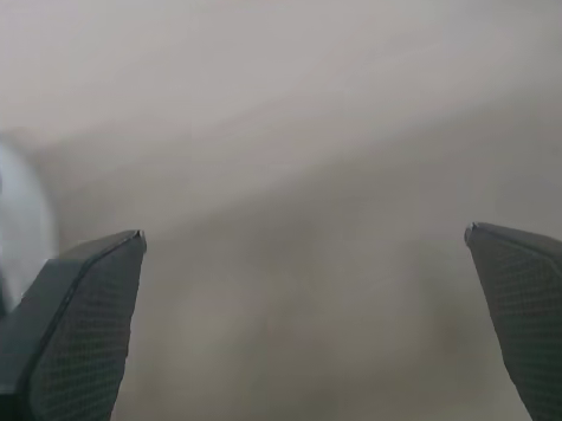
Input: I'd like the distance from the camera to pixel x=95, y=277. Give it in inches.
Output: 2.9 in.
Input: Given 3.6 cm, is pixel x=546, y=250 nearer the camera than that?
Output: No.
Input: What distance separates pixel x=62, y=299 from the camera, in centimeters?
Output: 6.3 cm.
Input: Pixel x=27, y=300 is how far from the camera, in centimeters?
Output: 6.6 cm.
